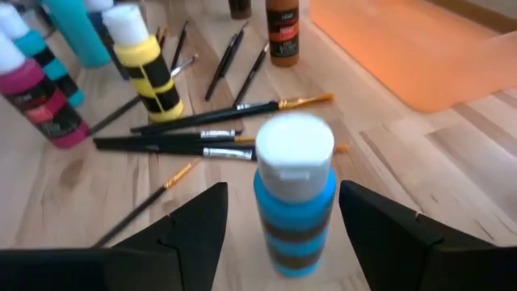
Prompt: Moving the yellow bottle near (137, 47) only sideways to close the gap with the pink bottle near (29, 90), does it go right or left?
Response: left

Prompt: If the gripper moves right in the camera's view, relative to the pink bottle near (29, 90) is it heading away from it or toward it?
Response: away from it

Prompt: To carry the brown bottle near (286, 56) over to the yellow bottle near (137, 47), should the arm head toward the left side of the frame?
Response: yes

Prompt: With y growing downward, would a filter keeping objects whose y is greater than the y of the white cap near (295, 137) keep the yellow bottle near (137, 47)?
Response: no

